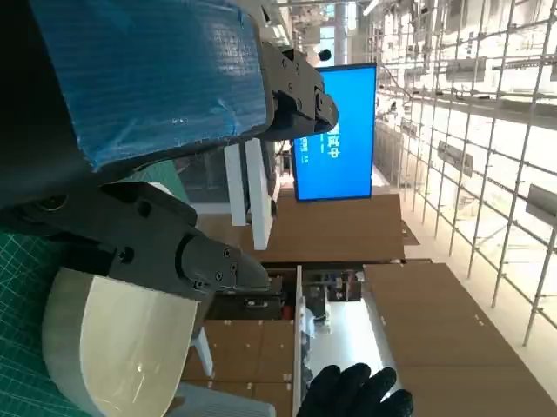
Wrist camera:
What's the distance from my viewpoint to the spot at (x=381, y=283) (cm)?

330.8 cm

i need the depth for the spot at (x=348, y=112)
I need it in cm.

137.5 cm

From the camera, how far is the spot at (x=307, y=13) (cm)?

423.4 cm

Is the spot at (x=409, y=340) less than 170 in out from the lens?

yes

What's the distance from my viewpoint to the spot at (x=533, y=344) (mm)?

2933 mm

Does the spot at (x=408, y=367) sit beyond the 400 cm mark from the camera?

no

